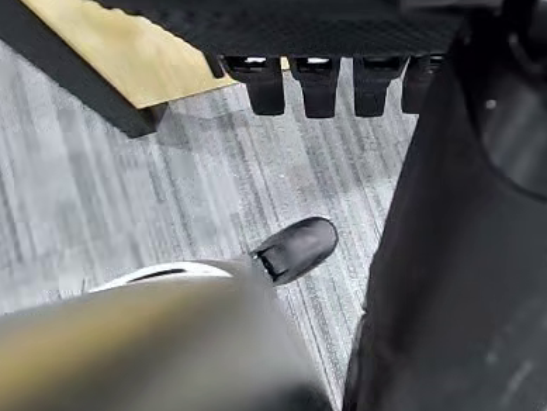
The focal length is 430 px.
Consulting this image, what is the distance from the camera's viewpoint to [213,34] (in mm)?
80

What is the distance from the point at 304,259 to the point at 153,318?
57.4 cm

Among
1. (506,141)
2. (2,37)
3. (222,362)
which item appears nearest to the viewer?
(506,141)

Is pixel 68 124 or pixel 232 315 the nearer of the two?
pixel 232 315

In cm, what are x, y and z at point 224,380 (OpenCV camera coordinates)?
(-0.6, 2.4, 6.5)

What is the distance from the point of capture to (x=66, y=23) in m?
0.39

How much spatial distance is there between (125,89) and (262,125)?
0.20 meters

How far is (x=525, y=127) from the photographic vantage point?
0.04m

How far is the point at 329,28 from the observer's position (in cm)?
7.0

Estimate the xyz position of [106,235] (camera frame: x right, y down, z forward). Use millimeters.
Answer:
(-239, 41, 688)

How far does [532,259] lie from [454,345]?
2.0cm

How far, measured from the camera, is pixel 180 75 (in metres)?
0.54

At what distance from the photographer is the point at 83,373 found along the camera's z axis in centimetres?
5.2

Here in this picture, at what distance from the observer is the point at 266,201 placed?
662 millimetres

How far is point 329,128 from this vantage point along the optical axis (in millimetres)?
663

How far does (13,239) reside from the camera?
70.7cm

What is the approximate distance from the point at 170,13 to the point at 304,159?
59.6 cm

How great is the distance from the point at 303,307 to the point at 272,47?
581 mm

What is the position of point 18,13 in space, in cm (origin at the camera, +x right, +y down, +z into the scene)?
(-19.7, -15.2, 36.6)

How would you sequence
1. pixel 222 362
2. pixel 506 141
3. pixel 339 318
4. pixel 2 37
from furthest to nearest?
pixel 339 318, pixel 2 37, pixel 222 362, pixel 506 141

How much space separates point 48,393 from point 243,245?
0.61 m

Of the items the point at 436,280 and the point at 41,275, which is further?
the point at 41,275

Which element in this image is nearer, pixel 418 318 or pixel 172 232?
pixel 418 318
